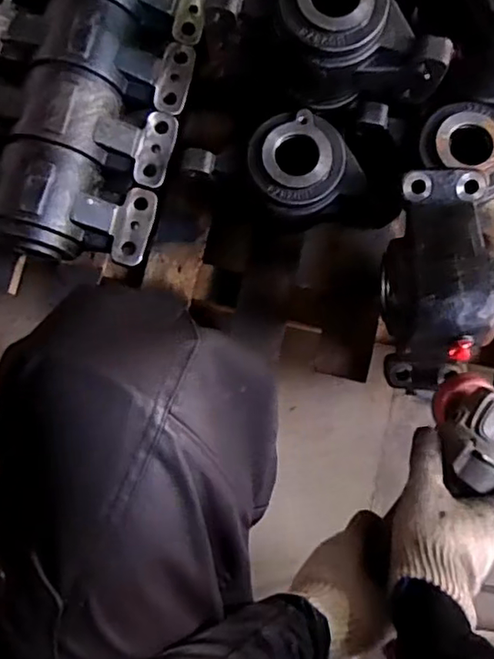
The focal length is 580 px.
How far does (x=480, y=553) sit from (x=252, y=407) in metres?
0.278

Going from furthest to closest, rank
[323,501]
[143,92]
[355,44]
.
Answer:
[323,501] > [143,92] > [355,44]

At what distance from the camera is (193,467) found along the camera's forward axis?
0.301 meters

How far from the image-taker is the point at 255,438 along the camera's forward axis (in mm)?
347

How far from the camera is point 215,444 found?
316 mm

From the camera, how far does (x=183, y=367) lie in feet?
0.938

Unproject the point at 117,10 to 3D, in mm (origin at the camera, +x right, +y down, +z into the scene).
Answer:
(-137, -338, 592)

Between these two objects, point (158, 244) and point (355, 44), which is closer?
point (355, 44)

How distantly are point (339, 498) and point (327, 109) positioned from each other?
477 mm

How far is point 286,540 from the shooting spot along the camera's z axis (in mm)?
740

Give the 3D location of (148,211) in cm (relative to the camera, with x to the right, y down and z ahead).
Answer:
(-10.7, -12.8, 61.5)

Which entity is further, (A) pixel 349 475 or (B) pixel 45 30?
(A) pixel 349 475

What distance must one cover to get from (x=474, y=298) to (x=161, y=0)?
0.455 m

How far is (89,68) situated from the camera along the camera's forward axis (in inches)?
22.89

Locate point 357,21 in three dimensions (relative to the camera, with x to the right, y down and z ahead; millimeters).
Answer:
(99, -278, 508)

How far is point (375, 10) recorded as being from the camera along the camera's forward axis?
1.675 ft

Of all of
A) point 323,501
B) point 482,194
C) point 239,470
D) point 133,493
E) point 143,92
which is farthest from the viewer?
point 323,501

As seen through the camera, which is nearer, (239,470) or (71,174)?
(239,470)

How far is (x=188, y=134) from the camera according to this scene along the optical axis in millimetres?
680

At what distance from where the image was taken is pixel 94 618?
0.304 meters

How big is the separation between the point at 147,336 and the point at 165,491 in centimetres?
7.9

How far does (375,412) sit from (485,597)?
0.272 meters

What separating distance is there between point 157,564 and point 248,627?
0.126m
